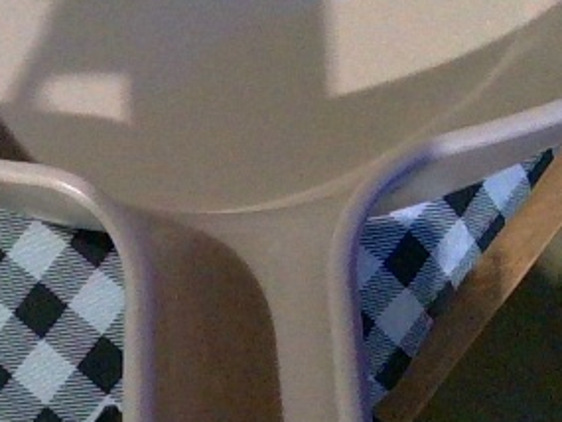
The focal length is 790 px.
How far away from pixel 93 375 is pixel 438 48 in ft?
0.336

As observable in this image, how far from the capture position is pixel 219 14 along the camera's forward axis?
177 mm

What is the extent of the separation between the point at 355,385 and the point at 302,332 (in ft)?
0.036

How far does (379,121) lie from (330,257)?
0.261 feet

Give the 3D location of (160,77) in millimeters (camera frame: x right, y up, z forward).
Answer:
(-27, 29, 173)

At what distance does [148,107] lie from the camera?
17.1cm

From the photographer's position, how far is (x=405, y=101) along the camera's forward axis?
6.73 inches

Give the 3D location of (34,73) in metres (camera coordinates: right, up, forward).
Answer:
(-0.056, 0.031, 0.174)

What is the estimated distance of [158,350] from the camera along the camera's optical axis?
0.298 ft

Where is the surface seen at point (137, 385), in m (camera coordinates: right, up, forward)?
(-0.016, -0.020, 0.086)

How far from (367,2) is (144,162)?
0.195 feet

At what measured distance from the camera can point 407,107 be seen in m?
0.170

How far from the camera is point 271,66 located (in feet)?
0.570

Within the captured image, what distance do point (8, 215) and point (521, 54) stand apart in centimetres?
11.9

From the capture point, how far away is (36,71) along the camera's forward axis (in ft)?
0.572

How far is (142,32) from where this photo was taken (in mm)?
177

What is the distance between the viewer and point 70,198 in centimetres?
9.8

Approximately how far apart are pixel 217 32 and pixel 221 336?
0.095 m
